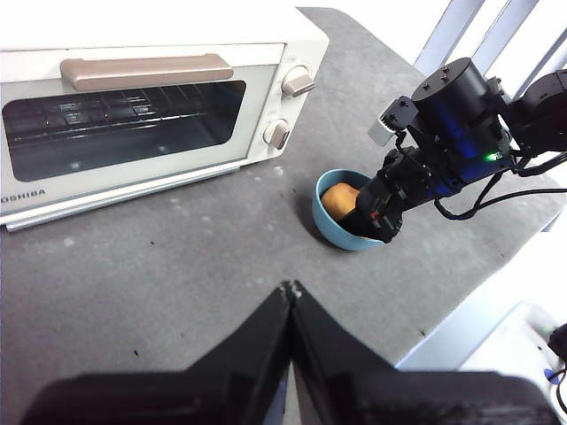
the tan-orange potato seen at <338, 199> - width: 4.9 centimeters
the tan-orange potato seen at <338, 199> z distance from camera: 50.9 centimeters
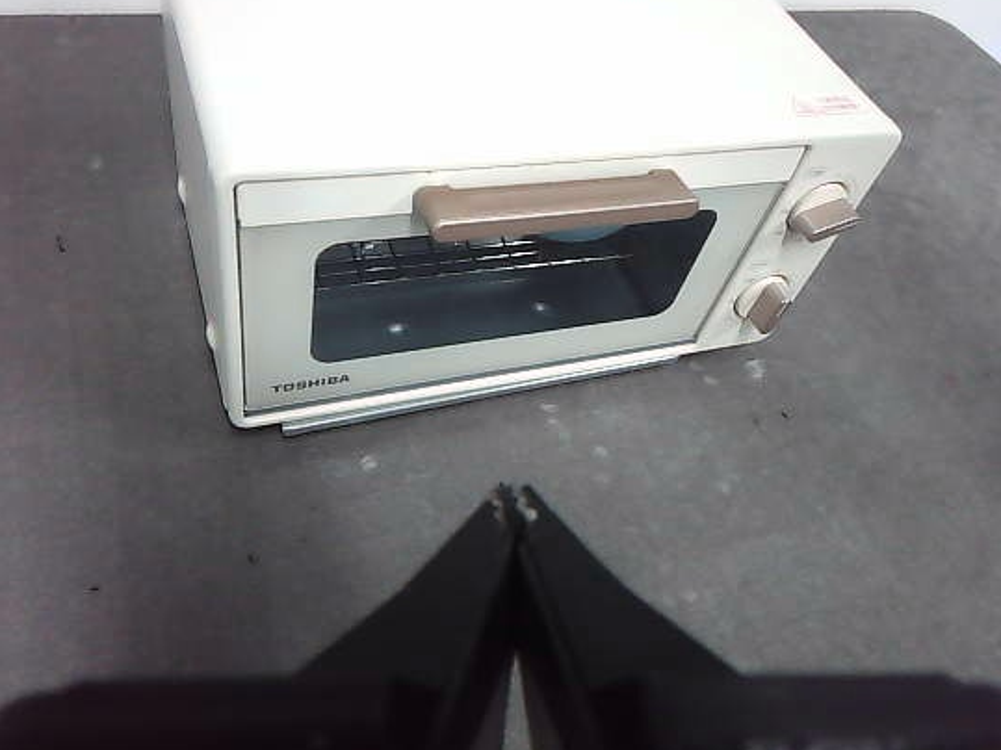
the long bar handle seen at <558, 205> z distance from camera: 38.1 centimeters
